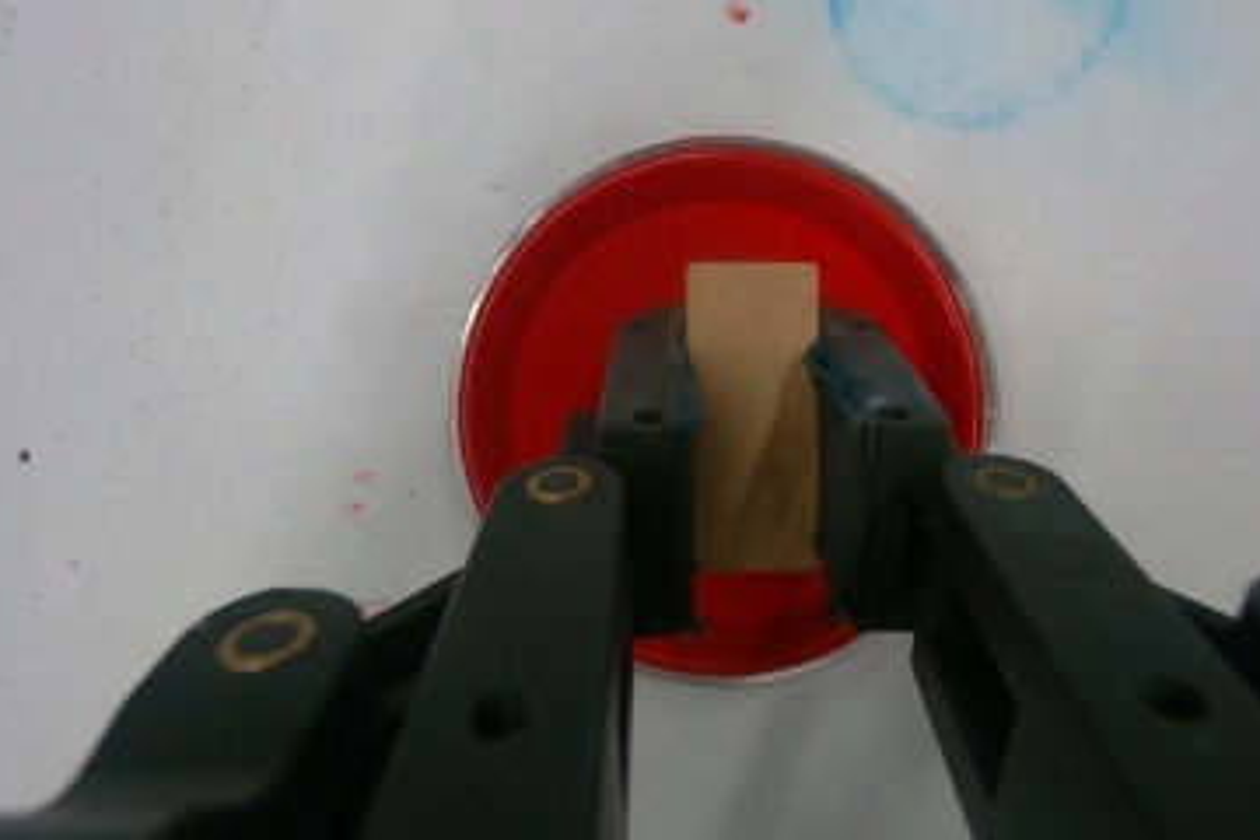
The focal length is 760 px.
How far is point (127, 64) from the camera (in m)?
0.133
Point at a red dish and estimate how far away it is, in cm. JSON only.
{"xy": [540, 330], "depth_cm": 11.4}
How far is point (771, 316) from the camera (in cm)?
9.3
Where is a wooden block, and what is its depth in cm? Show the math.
Pixel: (754, 411)
Edge pixels: (754, 264), (754, 572)
Size in pixels = 572 − 264 = 308 px
Actual size ≈ 3.9 cm
Depth = focal length × actual size / size in pixels = 760 × 3.9 / 308 = 9.6 cm
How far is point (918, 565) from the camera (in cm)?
7.8
